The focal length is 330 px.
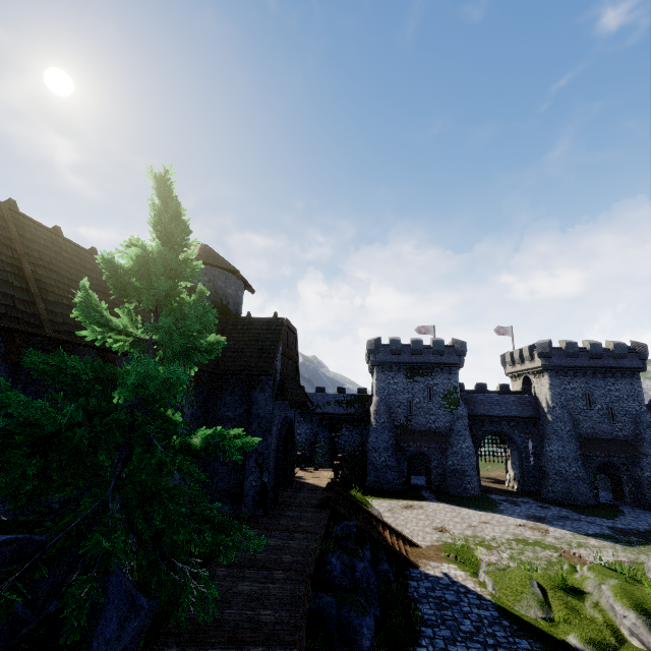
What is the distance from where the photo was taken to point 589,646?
30.9ft

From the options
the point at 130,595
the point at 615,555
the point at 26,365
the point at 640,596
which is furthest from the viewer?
the point at 615,555

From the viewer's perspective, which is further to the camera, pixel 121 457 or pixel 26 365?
pixel 121 457

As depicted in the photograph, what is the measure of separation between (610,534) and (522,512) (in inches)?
261

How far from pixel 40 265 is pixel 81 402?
14.8ft

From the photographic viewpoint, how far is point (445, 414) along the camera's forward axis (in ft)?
125

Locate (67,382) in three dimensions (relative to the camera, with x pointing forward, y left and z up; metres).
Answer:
(5.56, 4.41, -0.98)

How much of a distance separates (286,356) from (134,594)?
1300cm

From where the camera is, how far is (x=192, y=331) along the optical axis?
636 centimetres

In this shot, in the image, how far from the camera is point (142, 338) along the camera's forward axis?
6562mm

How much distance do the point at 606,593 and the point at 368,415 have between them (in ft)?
101

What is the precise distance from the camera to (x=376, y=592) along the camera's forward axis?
10734mm

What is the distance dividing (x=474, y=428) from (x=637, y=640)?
32.1 meters

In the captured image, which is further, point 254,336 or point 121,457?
point 254,336

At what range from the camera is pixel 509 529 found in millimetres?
24484

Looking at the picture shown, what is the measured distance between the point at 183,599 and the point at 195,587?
25cm

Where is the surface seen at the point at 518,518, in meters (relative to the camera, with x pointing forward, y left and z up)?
(27.53, -16.30, -16.30)

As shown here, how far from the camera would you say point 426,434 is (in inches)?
1467

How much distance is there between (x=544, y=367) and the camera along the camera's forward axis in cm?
3794

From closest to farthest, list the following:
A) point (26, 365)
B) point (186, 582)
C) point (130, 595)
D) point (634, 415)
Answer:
1. point (130, 595)
2. point (26, 365)
3. point (186, 582)
4. point (634, 415)

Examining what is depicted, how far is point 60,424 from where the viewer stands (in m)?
4.96

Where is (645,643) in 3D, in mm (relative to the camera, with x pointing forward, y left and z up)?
(9406, -9245, -9186)

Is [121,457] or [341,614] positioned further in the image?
[341,614]
